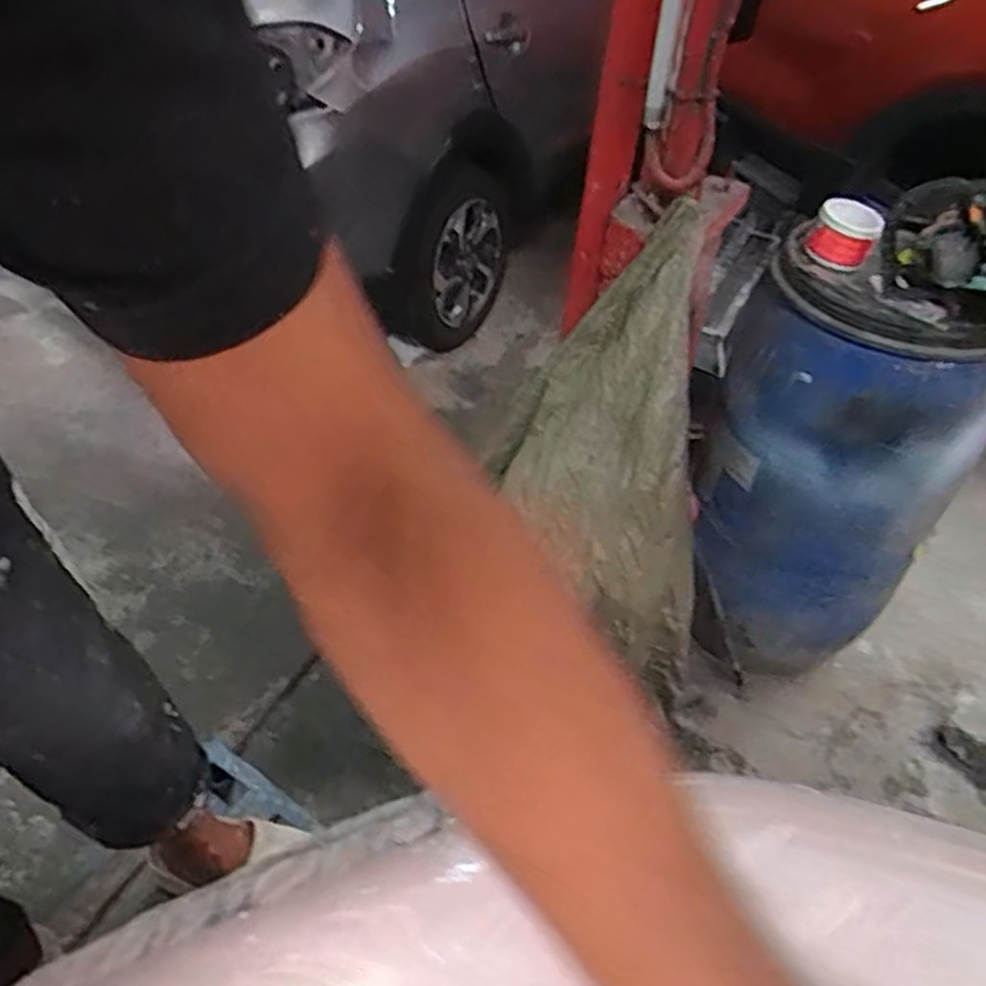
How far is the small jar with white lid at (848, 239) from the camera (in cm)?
132.6
